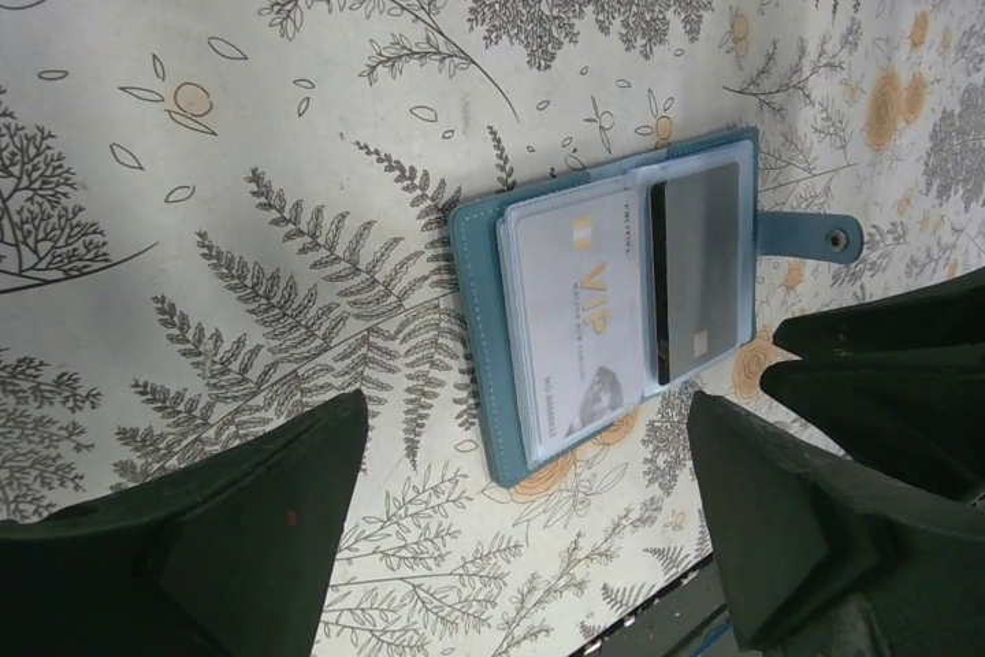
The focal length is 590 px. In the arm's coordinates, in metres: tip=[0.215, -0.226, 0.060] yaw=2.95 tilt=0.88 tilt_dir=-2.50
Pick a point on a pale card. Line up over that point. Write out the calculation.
Pale card: at (578, 240)
Spot straight below the gripper: (430, 360)
Offset right in the picture ≈ 0.050 m
Offset up in the picture ≈ 0.035 m
Picture right, in the arm's axes = (cos(yaw), sin(yaw)) = (cos(2.95), sin(2.95)) = (-0.982, 0.190)
Picture up, in the arm's axes = (-sin(yaw), cos(yaw)) = (-0.190, -0.982)
Move = offset right · picture right + offset up · picture up = 0.050 · (-0.982, 0.190) + 0.035 · (-0.190, -0.982) = (-0.056, -0.025) m
New position = tip + move = (0.215, -0.226) + (-0.056, -0.025) = (0.159, -0.251) m
Distance to move = √((-0.056)² + (-0.025)²) = 0.061 m
Lined up before moving (within 0.02 m)? 0.061 ≥ 0.02, so no
